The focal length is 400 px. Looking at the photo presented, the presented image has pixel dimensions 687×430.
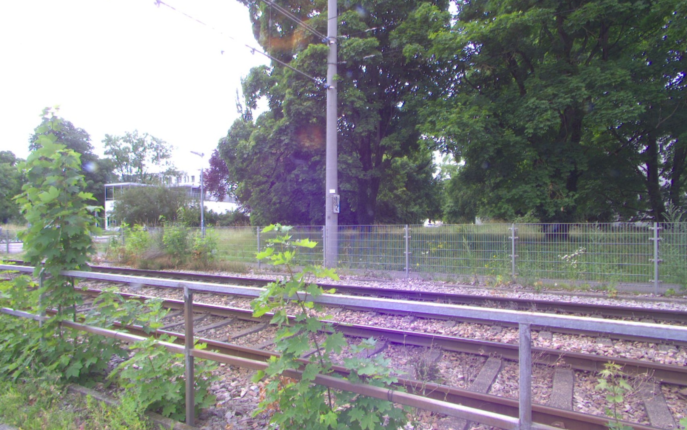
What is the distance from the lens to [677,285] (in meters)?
9.24

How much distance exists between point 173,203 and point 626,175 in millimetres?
25475

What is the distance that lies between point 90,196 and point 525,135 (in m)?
12.3

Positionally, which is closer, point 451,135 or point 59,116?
point 59,116

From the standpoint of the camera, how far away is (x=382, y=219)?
36.3 m

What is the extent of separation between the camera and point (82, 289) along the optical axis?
12.1ft

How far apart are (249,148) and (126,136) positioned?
66.8m

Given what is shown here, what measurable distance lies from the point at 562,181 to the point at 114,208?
85.5 feet

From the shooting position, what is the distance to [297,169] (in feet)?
58.5

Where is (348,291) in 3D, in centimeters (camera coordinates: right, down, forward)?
(10, 164, 875)

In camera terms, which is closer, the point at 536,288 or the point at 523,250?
the point at 536,288

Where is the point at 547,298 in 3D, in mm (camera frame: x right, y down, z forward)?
(4080, 1610, 7965)

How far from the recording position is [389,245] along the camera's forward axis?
14673 mm

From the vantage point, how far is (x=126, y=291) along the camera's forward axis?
898 centimetres

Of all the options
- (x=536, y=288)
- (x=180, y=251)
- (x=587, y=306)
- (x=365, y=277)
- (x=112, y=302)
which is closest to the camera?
(x=587, y=306)

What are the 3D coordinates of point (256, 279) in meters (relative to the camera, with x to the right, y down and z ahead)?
(-2.47, 1.75, 11.13)

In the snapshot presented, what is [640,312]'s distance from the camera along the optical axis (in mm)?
6208

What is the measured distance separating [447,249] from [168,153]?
76509mm

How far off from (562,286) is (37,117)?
9.29m

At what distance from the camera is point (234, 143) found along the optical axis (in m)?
16.3

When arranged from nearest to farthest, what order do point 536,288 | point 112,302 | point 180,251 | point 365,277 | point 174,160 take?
point 112,302
point 536,288
point 365,277
point 180,251
point 174,160

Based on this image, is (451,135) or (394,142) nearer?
(451,135)

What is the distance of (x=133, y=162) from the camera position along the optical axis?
232 ft
